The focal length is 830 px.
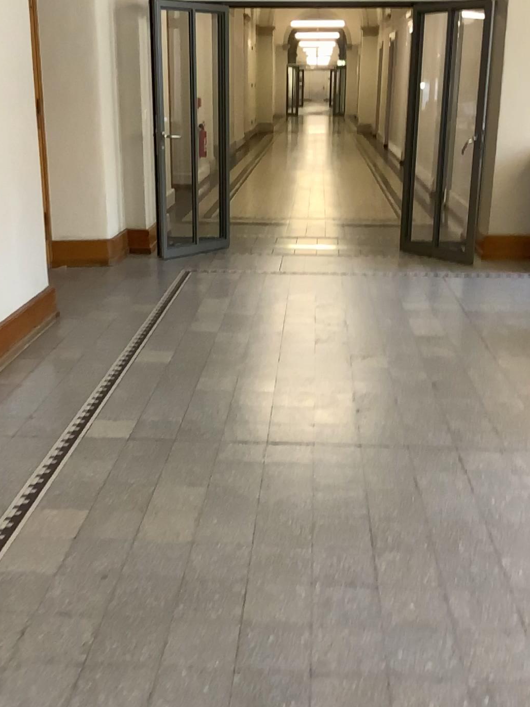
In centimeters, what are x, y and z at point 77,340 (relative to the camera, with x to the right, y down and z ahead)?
(-109, -8, 482)

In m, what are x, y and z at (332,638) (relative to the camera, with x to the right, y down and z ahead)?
(0.19, 0.79, 2.34)

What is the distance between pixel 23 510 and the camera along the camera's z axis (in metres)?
2.98

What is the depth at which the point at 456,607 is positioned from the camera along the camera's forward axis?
2.47 m

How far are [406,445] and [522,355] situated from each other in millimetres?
1392

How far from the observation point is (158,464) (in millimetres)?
3345

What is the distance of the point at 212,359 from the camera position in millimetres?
4531

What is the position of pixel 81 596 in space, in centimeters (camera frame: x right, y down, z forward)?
(-55, 72, 252)

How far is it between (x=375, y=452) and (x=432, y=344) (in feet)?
4.89

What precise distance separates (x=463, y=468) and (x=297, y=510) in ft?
2.46

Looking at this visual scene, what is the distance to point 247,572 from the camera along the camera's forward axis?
264 centimetres

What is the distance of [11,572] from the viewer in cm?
262

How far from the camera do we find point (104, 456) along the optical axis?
11.2 ft

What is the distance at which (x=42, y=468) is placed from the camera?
10.8 feet

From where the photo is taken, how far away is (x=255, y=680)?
2177 mm
